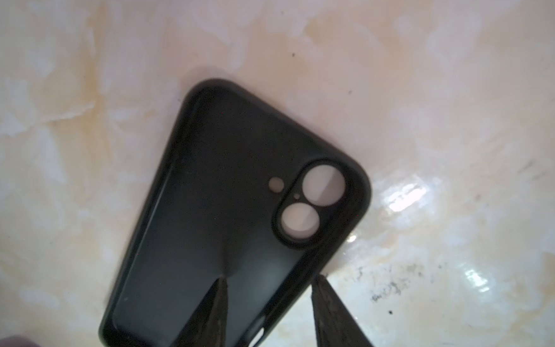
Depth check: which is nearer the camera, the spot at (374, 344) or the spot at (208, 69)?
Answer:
It's the spot at (208, 69).
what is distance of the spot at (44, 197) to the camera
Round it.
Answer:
Approximately 10 cm.
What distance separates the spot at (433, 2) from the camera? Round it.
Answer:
Somewhere near 7 cm.
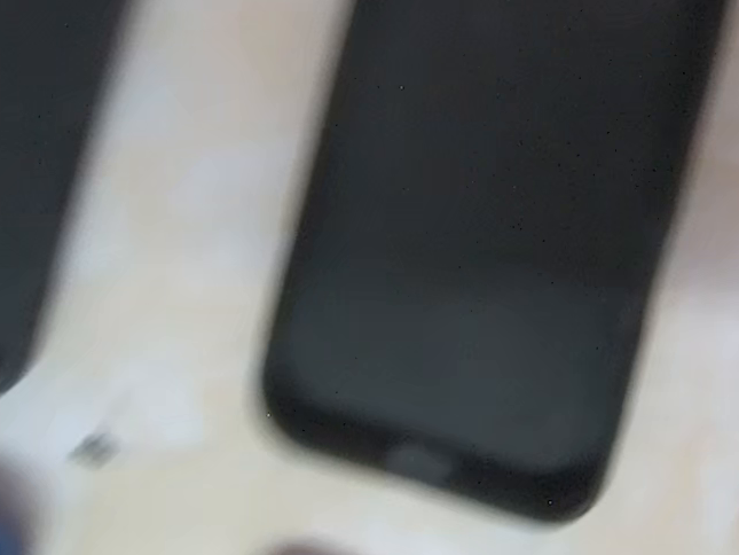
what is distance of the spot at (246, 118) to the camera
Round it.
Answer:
Approximately 16 cm.
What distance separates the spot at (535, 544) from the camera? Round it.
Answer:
Somewhere near 16 cm.
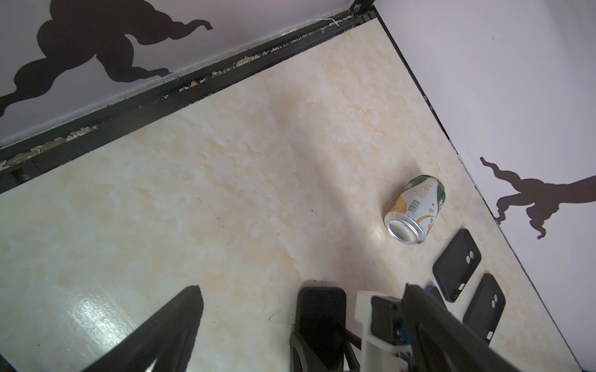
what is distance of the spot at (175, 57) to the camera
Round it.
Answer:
Approximately 29 cm.
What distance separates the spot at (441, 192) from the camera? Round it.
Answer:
Somewhere near 36 cm.
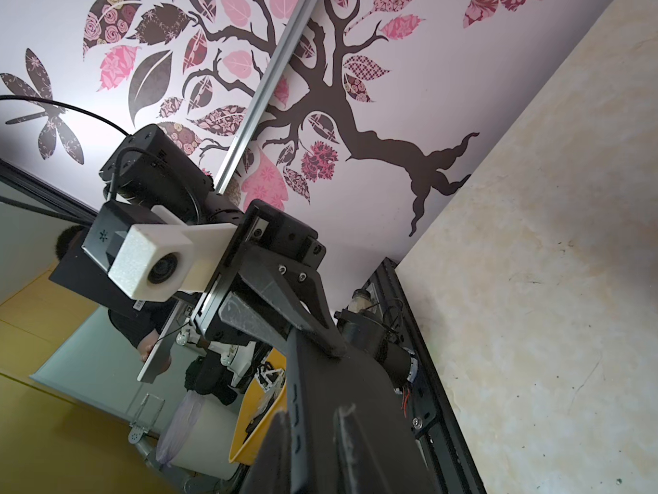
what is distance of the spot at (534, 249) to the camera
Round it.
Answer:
Approximately 46 cm.
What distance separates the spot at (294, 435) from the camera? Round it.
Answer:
Somewhere near 10 cm.
